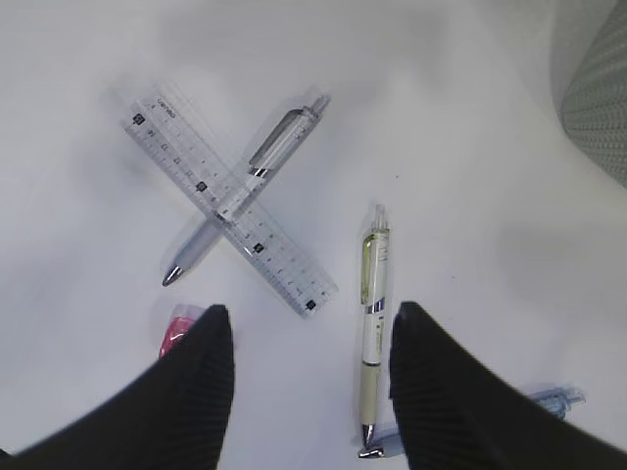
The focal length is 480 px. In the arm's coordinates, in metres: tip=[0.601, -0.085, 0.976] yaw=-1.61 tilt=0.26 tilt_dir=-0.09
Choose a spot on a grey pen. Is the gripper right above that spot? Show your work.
Grey pen: pixel (299, 121)
Where the gripper would land: (301, 208)
Offset right in the picture ≈ -0.001 m
Offset up in the picture ≈ 0.053 m
Picture right, in the arm's axes = (cos(yaw), sin(yaw)) = (cos(-1.61), sin(-1.61)) = (-0.039, -0.999)
Picture up, in the arm's axes = (-sin(yaw), cos(yaw)) = (0.999, -0.039)
Move = offset right * picture right + offset up * picture up = -0.001 * (-0.039, -0.999) + 0.053 * (0.999, -0.039) = (0.053, -0.001) m
Goal = tip + move = (0.601, -0.085) + (0.053, -0.001) = (0.654, -0.086) m
Length of the move = sqrt(0.053^2 + (-0.001)^2) = 0.053 m
Lined up (within 0.02 m)? 0.053 >= 0.02, so no
